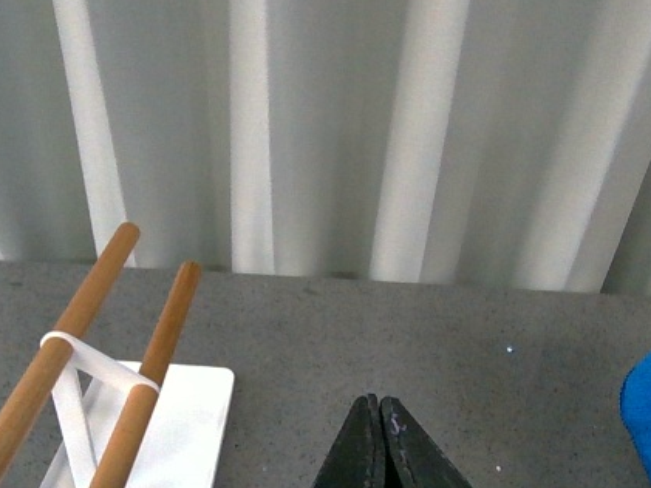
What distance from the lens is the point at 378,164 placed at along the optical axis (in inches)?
23.58

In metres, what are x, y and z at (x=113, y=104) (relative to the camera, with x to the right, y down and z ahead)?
(-0.180, -0.118, 0.529)

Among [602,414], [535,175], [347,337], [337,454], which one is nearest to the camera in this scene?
[337,454]

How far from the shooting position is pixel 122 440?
11.22 inches

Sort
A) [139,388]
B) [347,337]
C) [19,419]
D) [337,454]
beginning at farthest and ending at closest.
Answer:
[347,337]
[139,388]
[19,419]
[337,454]

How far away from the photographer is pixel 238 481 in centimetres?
40.8

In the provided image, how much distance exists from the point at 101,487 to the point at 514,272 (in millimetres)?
520

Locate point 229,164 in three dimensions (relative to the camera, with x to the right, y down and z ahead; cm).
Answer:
(-9.2, -7.6, 59.7)

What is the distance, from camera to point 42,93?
0.577m

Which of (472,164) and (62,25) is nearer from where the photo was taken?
(62,25)

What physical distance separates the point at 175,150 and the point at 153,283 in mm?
133

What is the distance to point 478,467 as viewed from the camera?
43.4 centimetres

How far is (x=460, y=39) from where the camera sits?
508 mm

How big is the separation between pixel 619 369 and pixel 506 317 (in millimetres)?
111

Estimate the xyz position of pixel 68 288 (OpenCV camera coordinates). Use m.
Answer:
(-0.250, 0.043, 0.594)

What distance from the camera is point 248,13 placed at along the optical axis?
50.2 centimetres

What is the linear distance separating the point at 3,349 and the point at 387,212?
368mm

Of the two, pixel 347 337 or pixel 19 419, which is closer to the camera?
pixel 19 419

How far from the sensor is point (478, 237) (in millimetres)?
651

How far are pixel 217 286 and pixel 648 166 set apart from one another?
428mm

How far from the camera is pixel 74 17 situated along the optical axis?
491mm

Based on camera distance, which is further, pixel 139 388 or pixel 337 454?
pixel 139 388

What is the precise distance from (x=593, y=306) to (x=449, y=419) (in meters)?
0.248
